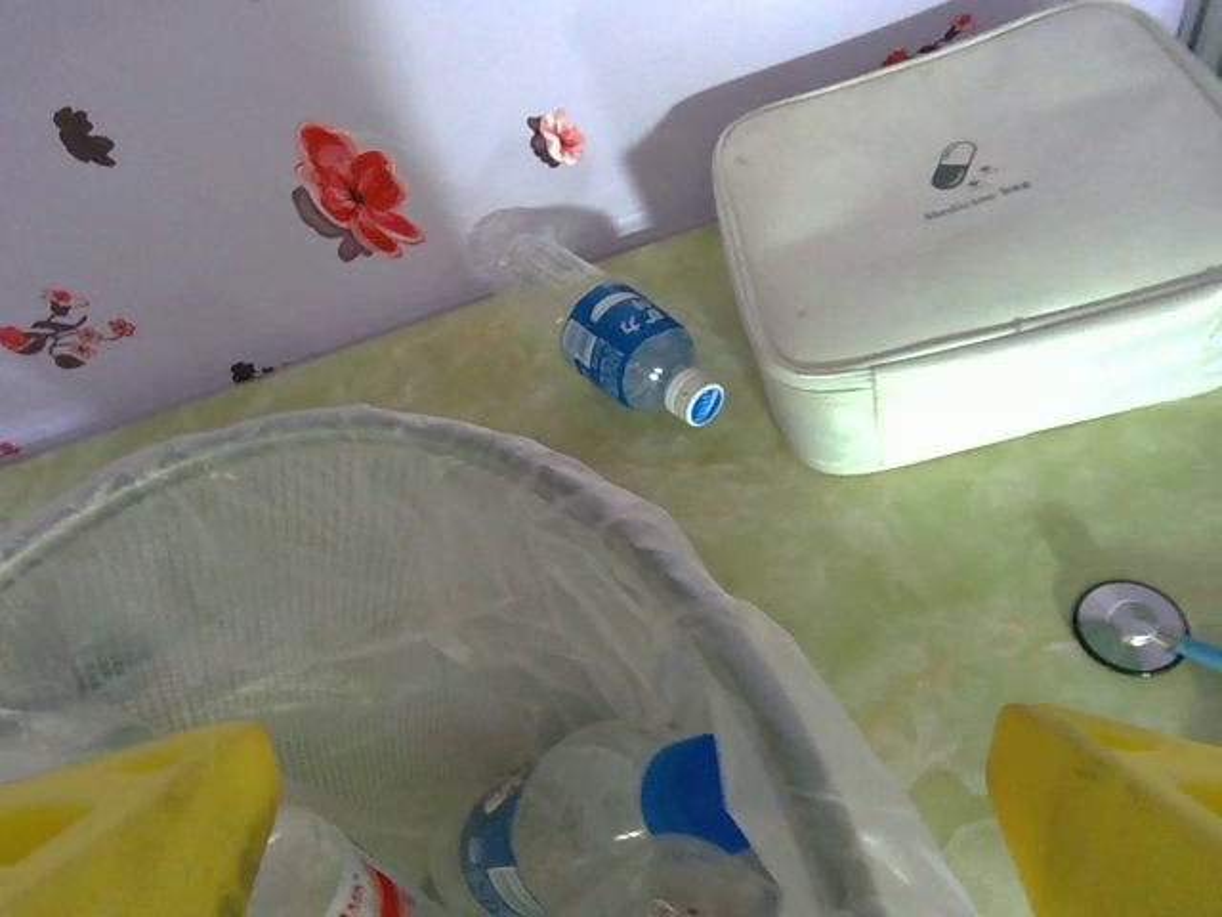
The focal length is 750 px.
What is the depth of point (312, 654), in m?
0.25
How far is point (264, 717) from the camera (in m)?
0.26
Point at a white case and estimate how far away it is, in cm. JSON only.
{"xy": [974, 230], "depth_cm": 37.5}
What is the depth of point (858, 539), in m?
0.41
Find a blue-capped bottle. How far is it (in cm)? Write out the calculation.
Location: (617, 335)
Opposite edges: (574, 369), (635, 291)
Size in pixels = √((635 - 574)² + (369 - 291)²) = 99 px
True size ≈ 6.4 cm
Depth = focal length · true size / size in pixels = 750 · 6.4 / 99 = 48.5 cm
